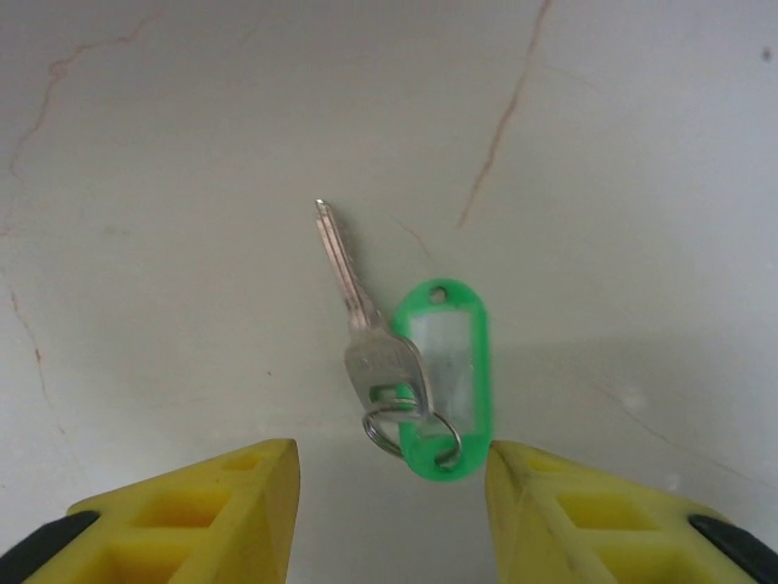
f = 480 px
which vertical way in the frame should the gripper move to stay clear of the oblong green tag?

down

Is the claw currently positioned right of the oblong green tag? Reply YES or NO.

NO.

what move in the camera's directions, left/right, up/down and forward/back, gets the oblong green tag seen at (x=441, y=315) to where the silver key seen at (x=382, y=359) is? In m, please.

left: 0.014, down: 0.010, forward: 0.002

